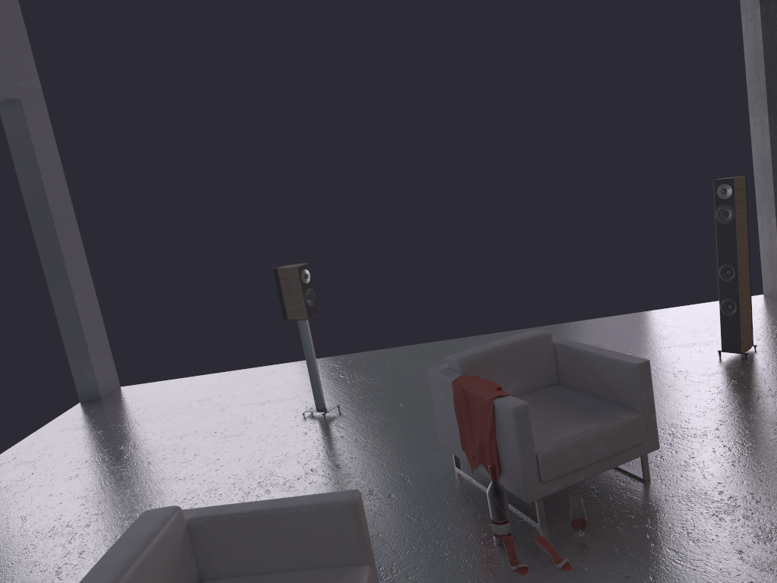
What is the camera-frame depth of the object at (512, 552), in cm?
337.7
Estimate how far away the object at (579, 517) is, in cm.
348.5
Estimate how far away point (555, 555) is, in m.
3.302
